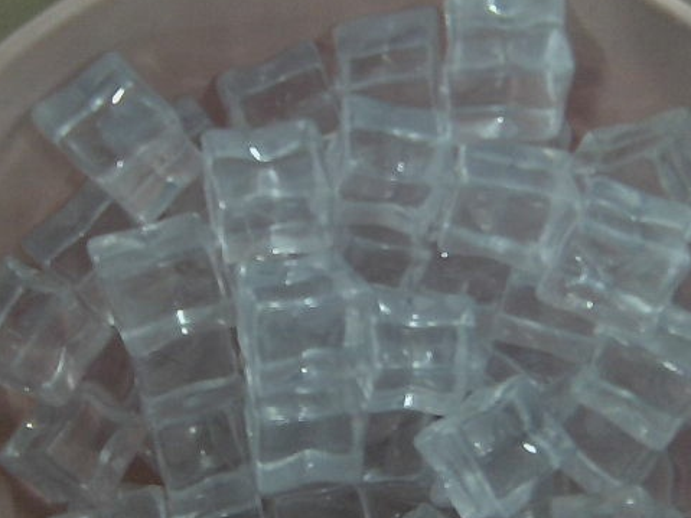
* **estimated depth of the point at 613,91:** 15 cm.
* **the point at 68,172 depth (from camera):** 14 cm.
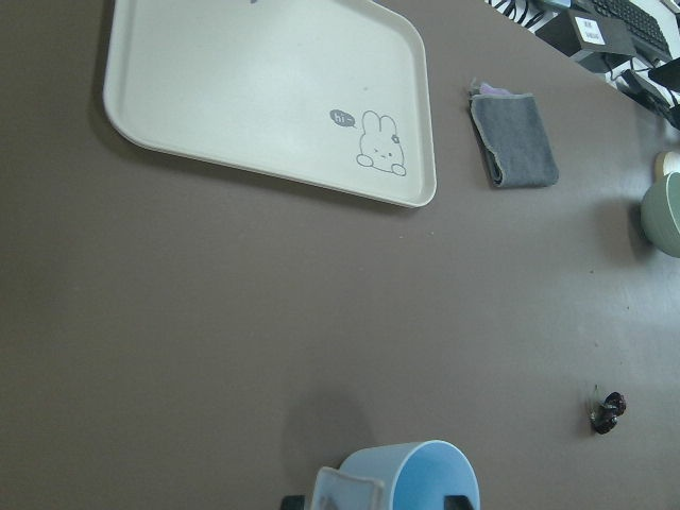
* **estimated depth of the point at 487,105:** 58 cm.
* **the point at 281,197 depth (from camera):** 41 cm.
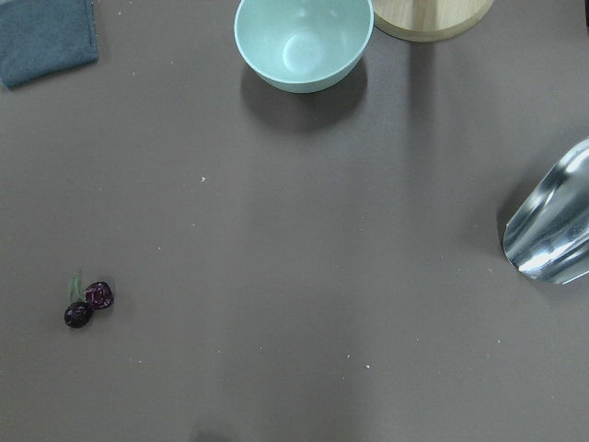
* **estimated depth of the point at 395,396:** 38 cm.
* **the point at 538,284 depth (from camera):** 39 cm.
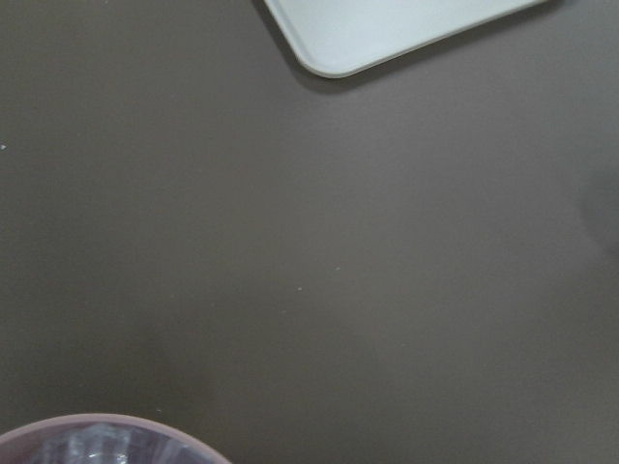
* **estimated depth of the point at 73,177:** 34 cm.
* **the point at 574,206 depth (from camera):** 36 cm.
